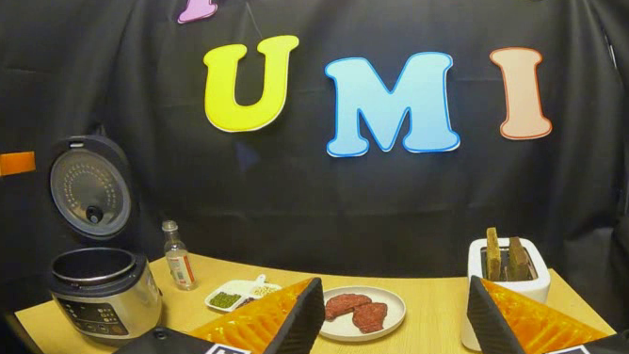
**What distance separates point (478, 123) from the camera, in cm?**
Approx. 69 centimetres.

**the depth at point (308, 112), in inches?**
Approx. 32 inches.

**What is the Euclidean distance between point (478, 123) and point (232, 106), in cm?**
Approx. 70 centimetres.

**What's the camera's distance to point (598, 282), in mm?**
Approx. 536 millimetres.

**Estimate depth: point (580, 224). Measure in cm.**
Approx. 60 centimetres.

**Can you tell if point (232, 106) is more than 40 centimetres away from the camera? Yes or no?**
Yes.

